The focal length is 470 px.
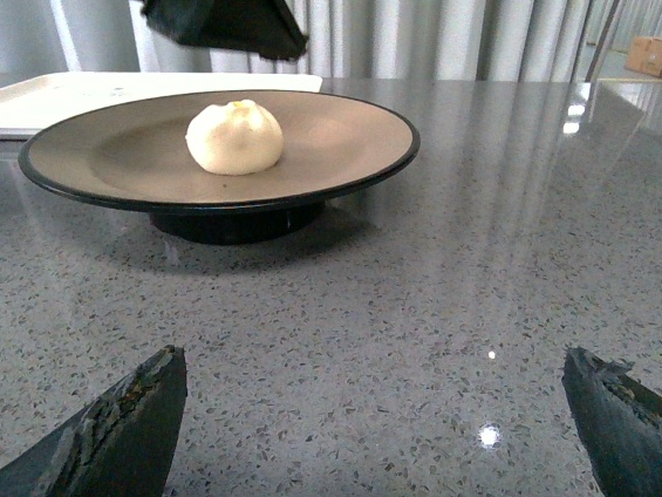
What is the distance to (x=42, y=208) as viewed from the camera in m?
0.299

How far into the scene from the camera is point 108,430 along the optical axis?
71 millimetres

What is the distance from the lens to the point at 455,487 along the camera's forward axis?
0.132 metres

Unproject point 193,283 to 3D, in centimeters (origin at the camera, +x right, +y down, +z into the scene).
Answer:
(-6.6, 1.7, 22.4)

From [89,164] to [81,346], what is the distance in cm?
12.7

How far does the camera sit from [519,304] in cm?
21.0

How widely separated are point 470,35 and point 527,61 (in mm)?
95

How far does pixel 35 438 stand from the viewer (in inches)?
5.71

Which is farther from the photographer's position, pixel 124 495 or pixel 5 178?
pixel 5 178

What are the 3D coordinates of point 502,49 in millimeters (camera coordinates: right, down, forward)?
(245, -285, 672)

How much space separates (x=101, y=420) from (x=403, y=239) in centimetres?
20.8

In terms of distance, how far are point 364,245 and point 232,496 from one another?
0.153 metres

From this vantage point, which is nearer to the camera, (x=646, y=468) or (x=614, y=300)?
(x=646, y=468)

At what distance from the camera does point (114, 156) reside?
11.43 inches

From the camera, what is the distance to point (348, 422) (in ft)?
0.497

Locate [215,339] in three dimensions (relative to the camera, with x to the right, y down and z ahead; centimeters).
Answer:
(-4.7, 3.7, 18.7)

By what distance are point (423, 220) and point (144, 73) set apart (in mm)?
575

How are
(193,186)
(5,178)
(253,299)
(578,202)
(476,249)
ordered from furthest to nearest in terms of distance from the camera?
(5,178) → (578,202) → (193,186) → (476,249) → (253,299)

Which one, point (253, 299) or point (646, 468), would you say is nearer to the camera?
point (646, 468)

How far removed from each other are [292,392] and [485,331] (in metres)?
0.085

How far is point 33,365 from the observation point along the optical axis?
6.82 inches

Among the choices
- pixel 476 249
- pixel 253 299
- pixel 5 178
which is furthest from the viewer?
pixel 5 178

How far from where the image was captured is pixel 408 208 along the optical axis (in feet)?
0.983
